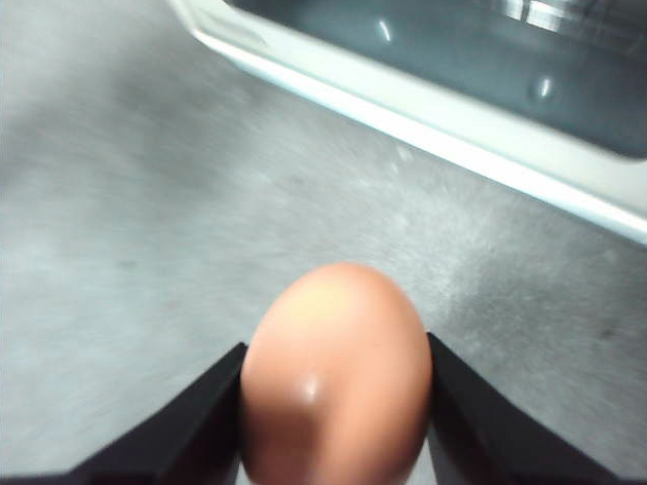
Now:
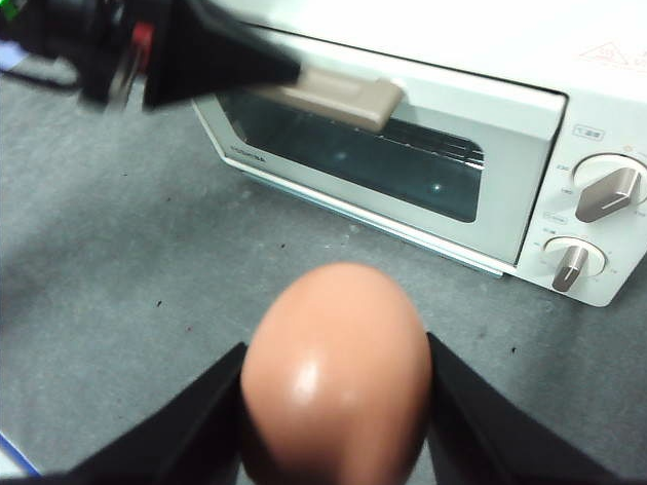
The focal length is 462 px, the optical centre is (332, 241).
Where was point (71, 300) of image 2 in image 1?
[10, 257]
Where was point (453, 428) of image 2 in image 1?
on the gripper
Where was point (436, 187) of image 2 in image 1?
[546, 88]
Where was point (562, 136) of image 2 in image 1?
out of view
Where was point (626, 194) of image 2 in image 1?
out of view
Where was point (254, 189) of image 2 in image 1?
[251, 88]
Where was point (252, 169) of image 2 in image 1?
[245, 54]
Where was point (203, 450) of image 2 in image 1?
on the gripper
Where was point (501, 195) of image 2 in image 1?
out of view
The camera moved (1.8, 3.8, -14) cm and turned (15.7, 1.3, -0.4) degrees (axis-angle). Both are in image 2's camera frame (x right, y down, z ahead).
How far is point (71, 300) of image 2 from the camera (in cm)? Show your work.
In image 1: (10, 257)
Lens distortion: small
With the camera's turn undone = (10, 257) rotated by (-15.7, -1.3, 0.4) degrees = (-23, 387)
Shift in x = -23 - 71 = -94 px
Pixels from centre = -23 - 332 = -355 px
Depth = (focal length * move right - pixels from centre * move ahead) / shift = (462 * 1.8 - (-355) * (-14)) / (-94) = (831.6 - 4970) / (-94) = -4138.4 / (-94) = 44.0 cm
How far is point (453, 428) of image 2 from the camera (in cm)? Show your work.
In image 1: it moves with the camera, so can't triangulate
Depth by eye ~ 8.4 cm
